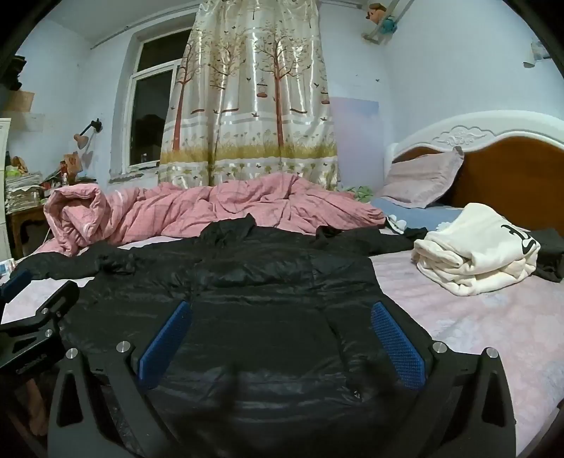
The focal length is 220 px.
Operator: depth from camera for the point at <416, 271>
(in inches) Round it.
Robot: 15 inches
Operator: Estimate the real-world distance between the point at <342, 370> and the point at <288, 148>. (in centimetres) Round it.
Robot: 134 centimetres
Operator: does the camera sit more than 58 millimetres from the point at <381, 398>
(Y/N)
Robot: Y
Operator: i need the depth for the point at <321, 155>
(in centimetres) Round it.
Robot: 134 centimetres
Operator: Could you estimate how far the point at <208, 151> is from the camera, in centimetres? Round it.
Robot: 126 centimetres
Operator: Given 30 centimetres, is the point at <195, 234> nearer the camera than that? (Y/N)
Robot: N
